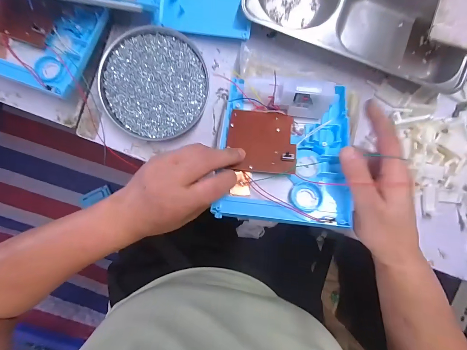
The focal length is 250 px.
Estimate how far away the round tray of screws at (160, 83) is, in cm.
31.8
